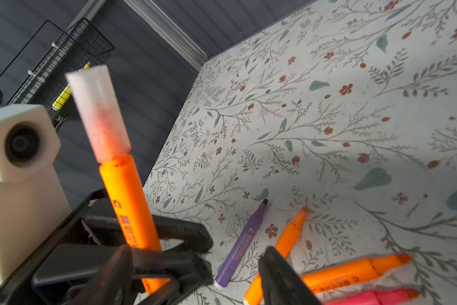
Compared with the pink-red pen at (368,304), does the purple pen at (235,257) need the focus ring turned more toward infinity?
Yes.
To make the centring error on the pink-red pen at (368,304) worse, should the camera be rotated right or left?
Left.
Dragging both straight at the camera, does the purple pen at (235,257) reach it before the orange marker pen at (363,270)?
No.
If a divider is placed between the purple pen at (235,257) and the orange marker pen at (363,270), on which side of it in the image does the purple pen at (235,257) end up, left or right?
Left.
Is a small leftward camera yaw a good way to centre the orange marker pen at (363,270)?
No.
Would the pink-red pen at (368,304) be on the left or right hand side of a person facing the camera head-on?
Left.
